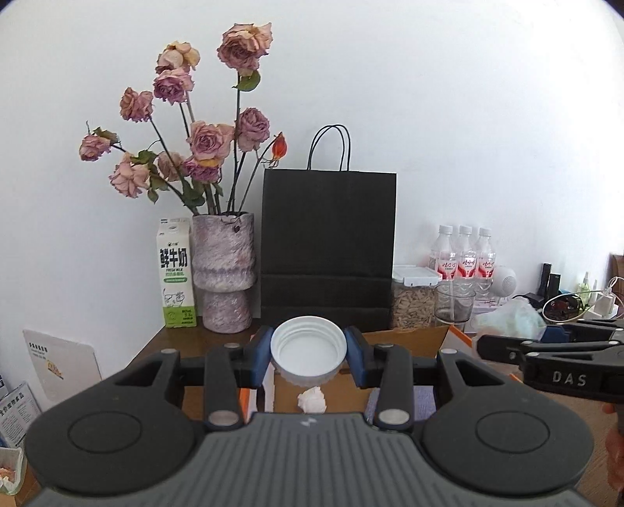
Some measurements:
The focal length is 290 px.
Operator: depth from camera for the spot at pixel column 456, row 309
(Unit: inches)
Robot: 22.0 inches
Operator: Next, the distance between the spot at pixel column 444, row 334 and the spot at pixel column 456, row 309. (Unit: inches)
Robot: 5.3 inches
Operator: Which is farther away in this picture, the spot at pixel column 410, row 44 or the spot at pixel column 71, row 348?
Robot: the spot at pixel column 71, row 348
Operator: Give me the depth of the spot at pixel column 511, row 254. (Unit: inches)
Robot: 26.8 inches
